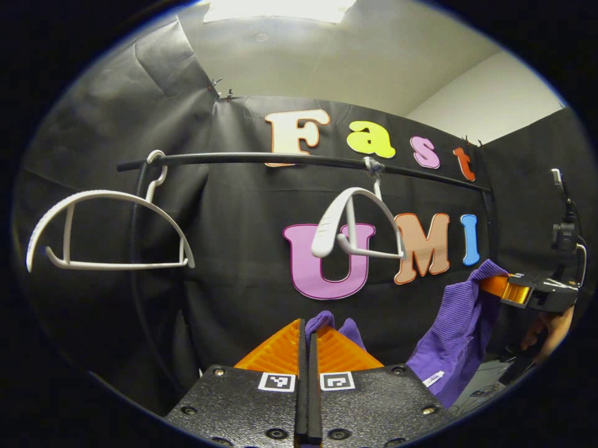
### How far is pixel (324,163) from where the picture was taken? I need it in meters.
Around 0.290 m.

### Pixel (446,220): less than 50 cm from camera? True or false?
false

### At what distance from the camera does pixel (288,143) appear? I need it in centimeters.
71.0 cm.

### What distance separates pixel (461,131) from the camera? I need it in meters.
That's 1.109 m.

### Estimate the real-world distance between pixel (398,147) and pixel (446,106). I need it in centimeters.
Best guess: 141.6 cm.

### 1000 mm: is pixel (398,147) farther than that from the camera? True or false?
false

